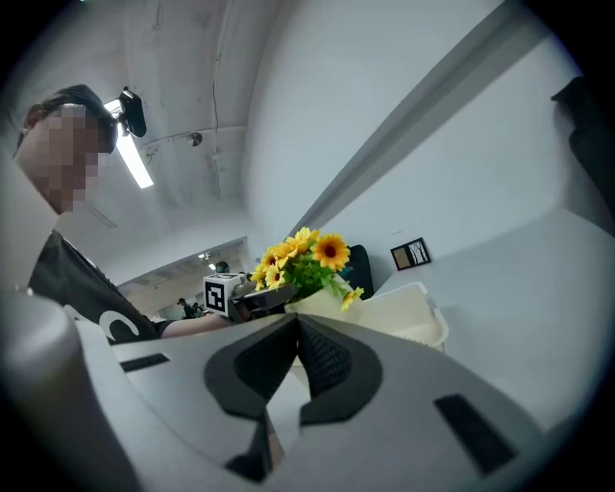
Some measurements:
Input: How far does the camera sit from the spot at x=287, y=329?
Output: 9.2 cm
Input: camera to the spot at x=347, y=163 distance pls
Output: 73.3 cm
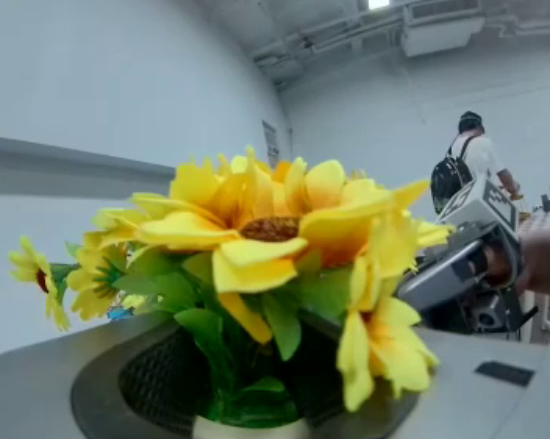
Input: How far does the camera sit from the spot at x=192, y=127?
Output: 124.9 cm
Input: camera to the spot at x=305, y=74 distance pls
Output: 284.9 cm
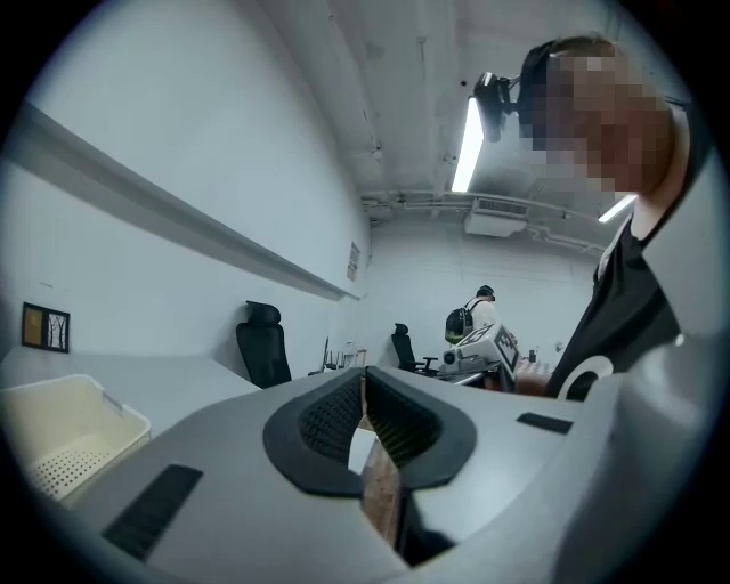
Input: How far does the camera sit from the spot at x=419, y=252?
Output: 289.8 cm
Input: camera to the spot at x=402, y=248 distance pls
Output: 298.6 cm
